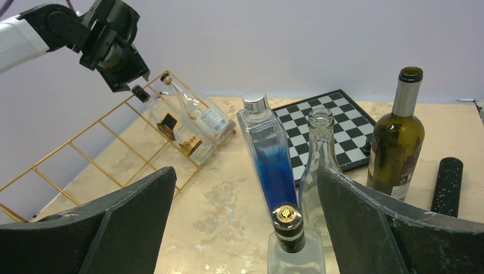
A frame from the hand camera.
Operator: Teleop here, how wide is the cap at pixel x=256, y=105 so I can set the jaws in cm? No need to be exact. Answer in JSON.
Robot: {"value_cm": 3}
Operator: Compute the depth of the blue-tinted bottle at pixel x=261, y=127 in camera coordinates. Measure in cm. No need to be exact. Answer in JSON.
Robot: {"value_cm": 35}
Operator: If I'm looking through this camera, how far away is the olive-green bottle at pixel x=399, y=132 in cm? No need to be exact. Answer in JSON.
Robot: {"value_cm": 38}
